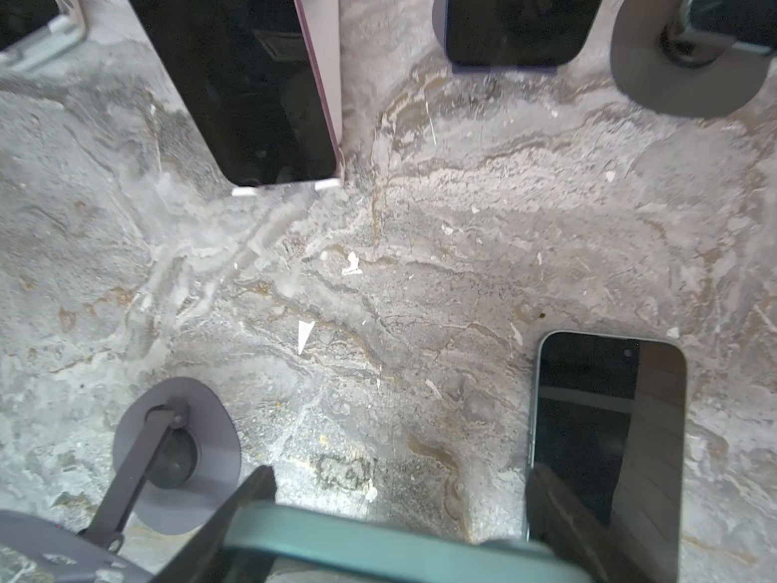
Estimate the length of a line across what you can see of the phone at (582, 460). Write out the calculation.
True span ≈ 7.3 cm
Edges: (528, 458), (681, 466)
Span in pixels = √((681 - 528)² + (466 - 458)²) = 153 px
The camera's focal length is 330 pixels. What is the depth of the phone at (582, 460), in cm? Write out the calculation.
Distance = focal length · true span / span in pixels = 330 · 7.3 / 153 = 15.7 cm
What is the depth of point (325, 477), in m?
0.194
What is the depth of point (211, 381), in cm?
21.0
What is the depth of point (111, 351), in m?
0.221
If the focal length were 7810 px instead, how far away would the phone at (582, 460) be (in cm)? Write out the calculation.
Distance = focal length · true span / span in pixels = 7810 · 7.3 / 153 = 372.6 cm
